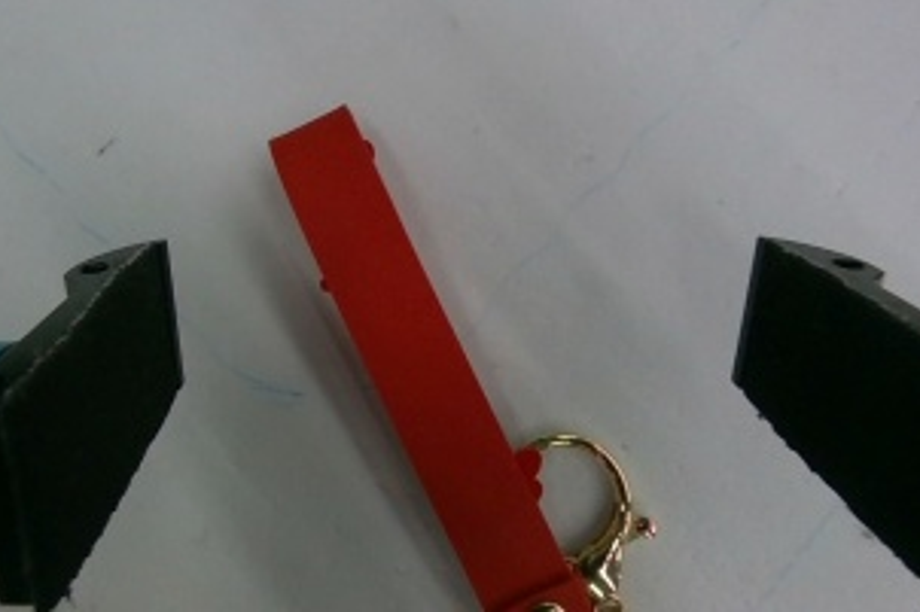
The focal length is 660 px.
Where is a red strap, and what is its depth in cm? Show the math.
Location: (376, 278)
Edges: (380, 399), (465, 358)
Size in pixels = √((465 − 380)² + (399 − 358)²) = 94 px
Actual size ≈ 1.6 cm
Distance from the camera = focal length × actual size ÷ size in pixels = 660 × 1.6 ÷ 94 = 11.2 cm
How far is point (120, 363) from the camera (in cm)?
7.9
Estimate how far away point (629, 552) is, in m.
0.117
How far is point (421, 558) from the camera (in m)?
0.116
